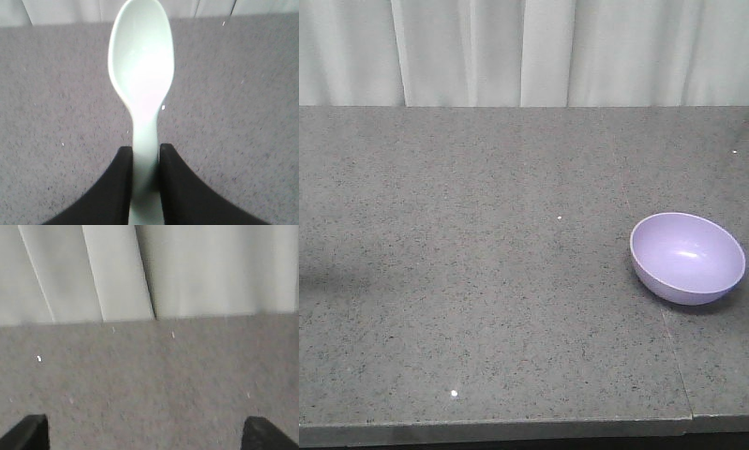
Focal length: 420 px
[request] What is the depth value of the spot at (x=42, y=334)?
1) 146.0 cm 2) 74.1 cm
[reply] 2)
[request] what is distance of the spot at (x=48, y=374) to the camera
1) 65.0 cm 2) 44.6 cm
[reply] 1)
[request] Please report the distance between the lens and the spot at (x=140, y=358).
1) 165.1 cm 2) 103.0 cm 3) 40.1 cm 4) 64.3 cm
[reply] 4)
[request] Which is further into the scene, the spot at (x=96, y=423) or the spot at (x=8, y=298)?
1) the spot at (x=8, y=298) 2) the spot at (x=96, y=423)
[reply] 1)
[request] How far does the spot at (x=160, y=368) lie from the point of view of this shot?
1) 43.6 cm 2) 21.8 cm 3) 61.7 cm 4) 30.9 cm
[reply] 3)
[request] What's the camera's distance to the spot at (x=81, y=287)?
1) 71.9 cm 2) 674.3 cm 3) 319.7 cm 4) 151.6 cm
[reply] 1)
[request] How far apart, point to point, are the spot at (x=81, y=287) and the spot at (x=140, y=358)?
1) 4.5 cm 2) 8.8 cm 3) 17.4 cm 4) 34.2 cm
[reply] 3)
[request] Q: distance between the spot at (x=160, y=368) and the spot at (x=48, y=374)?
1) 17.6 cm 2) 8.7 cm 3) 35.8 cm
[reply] 1)
